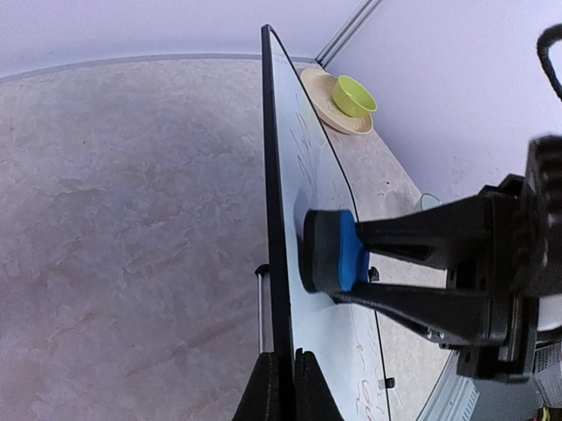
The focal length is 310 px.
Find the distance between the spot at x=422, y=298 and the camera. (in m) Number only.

0.118

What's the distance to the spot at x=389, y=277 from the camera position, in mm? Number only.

478

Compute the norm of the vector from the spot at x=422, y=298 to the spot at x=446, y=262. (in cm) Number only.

3.3

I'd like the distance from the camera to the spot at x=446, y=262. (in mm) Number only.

139

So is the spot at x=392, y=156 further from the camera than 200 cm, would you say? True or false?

false

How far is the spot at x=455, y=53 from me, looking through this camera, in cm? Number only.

59.0

